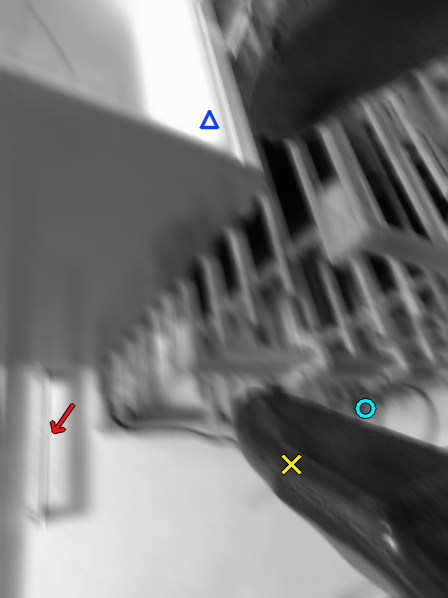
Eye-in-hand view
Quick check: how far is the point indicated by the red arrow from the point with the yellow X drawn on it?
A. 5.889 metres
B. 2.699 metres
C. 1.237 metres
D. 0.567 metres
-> D
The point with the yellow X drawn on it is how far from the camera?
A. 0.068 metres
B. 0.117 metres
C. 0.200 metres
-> A
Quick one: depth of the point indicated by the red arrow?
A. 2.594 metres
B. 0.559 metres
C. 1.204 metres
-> B
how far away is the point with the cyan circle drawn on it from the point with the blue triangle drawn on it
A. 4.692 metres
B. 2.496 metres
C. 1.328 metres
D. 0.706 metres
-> D
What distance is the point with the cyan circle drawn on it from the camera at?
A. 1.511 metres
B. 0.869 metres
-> B
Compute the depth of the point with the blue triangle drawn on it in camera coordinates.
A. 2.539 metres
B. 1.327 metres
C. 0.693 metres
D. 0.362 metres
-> D
